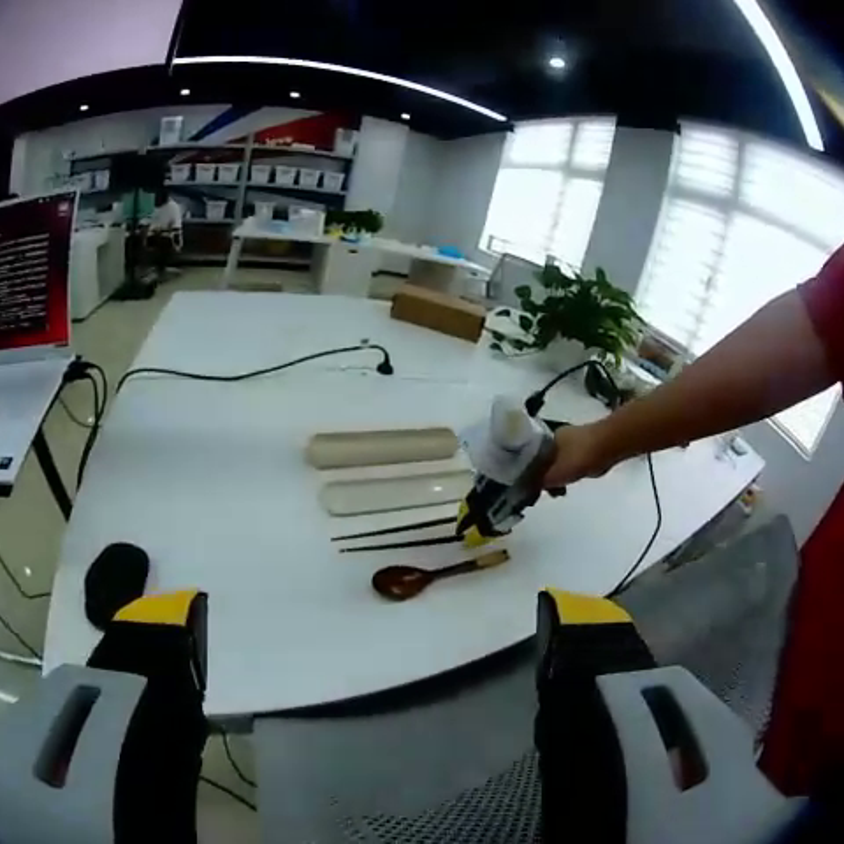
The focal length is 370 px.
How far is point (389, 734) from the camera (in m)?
0.24
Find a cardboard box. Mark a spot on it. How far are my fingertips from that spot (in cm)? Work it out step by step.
Where the fingertips would meet: at (381, 570), depth ≈ 12.4 cm
Cardboard box: at (429, 308), depth ≈ 113.4 cm
Forward = object depth - fingertip depth = 113.4 - 12.4 = 101.0 cm
Right of the fingertips ≈ 13.4 cm
Down from the fingertips ≈ -42.5 cm
Straight-line distance = √(forward² + right² + down²) = √(101.0² + 13.4² + (-42.5)²) = 110.4 cm
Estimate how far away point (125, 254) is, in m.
3.44
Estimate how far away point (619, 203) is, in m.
2.46
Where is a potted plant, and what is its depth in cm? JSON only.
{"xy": [582, 317], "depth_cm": 100.2}
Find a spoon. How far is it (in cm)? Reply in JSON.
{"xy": [398, 581], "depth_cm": 36.0}
